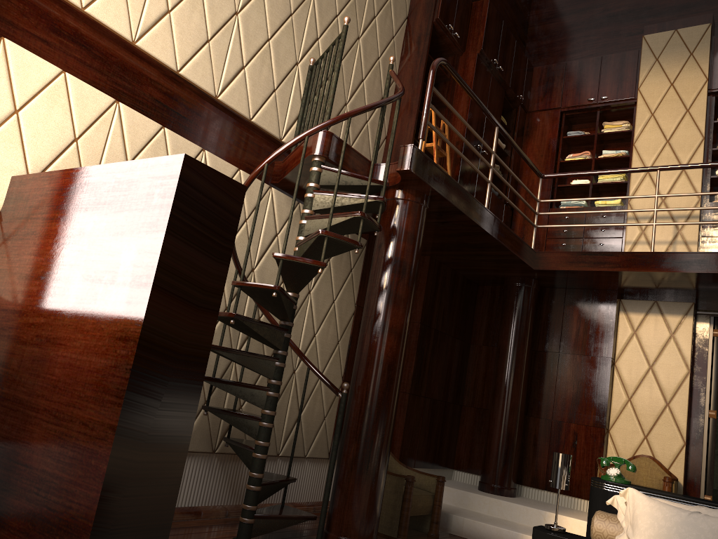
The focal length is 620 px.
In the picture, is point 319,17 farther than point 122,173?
Yes

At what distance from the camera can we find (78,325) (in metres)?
2.21

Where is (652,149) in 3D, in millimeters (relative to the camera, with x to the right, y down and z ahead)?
(2749, -1120, 5826)

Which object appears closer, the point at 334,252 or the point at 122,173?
the point at 122,173

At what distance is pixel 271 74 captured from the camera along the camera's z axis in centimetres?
420

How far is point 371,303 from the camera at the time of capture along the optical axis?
12.7 ft

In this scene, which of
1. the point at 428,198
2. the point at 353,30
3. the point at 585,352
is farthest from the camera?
the point at 585,352

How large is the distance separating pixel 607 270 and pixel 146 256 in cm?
400

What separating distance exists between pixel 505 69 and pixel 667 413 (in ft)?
11.6

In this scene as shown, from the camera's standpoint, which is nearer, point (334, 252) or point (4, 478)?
point (4, 478)

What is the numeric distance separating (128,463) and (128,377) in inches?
10.8

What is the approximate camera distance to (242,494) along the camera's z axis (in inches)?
160

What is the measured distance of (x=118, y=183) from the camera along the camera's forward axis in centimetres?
231

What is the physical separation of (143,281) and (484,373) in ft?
14.9

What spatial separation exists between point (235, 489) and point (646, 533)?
2.52 m

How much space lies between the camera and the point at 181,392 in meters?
2.13

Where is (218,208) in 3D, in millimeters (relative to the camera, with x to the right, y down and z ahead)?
(-509, -222, 2252)

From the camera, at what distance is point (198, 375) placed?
219cm

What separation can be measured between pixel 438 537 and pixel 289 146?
116 inches

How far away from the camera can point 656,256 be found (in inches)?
191

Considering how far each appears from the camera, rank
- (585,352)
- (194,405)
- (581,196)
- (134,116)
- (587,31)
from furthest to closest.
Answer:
(587,31) → (581,196) → (585,352) → (134,116) → (194,405)

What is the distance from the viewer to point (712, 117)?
5.72 meters

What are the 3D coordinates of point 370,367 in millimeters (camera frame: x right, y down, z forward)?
(70, 590, 3752)
